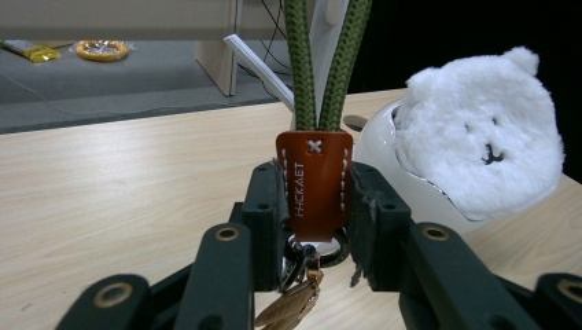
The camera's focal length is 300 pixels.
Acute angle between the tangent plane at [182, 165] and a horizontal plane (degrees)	0 degrees
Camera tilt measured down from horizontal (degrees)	39 degrees
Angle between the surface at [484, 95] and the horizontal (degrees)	64 degrees
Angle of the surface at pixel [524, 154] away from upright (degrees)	58 degrees
